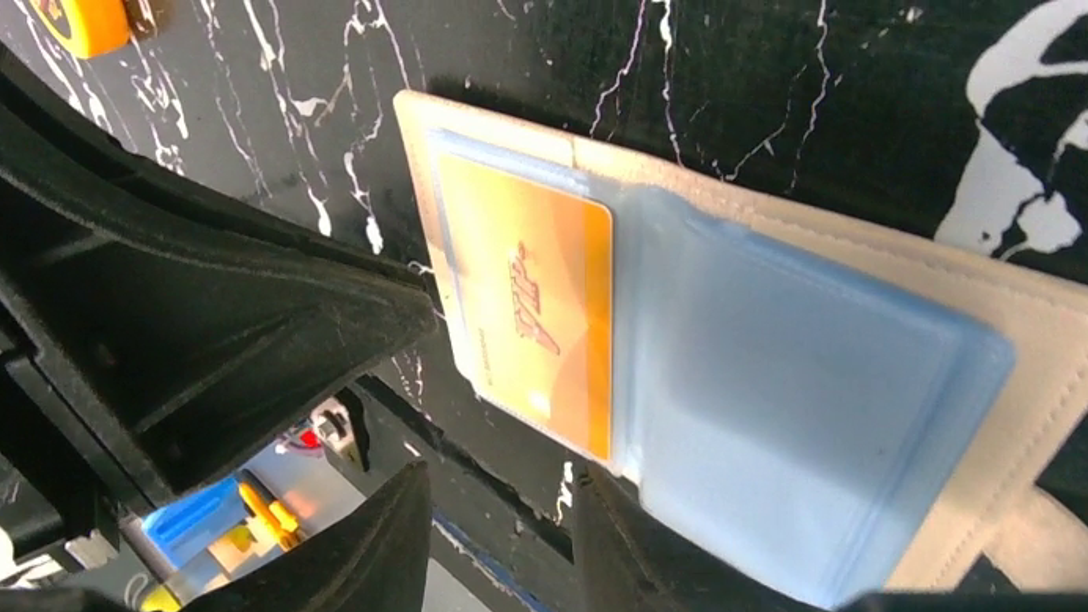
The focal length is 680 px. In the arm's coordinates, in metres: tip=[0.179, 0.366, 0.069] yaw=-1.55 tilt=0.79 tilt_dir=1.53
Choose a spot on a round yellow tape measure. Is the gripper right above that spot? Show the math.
Round yellow tape measure: pixel (87, 38)
Where the gripper would land: (628, 364)
Offset right in the picture ≈ -0.266 m
Offset up in the picture ≈ 0.013 m
Picture right, in the arm's axes = (cos(yaw), sin(yaw)) = (cos(-1.55), sin(-1.55)) = (0.021, -1.000)
Picture up, in the arm's axes = (-sin(yaw), cos(yaw)) = (1.000, 0.021)
Move = offset right · picture right + offset up · picture up = -0.266 · (0.021, -1.000) + 0.013 · (1.000, 0.021) = (0.007, 0.266) m
Goal = tip + move = (0.179, 0.366) + (0.007, 0.266) = (0.186, 0.632) m
Length of the move = √(0.007² + 0.266²) = 0.266 m
Lined up (within 0.02 m)? 0.266 ≥ 0.02, so no
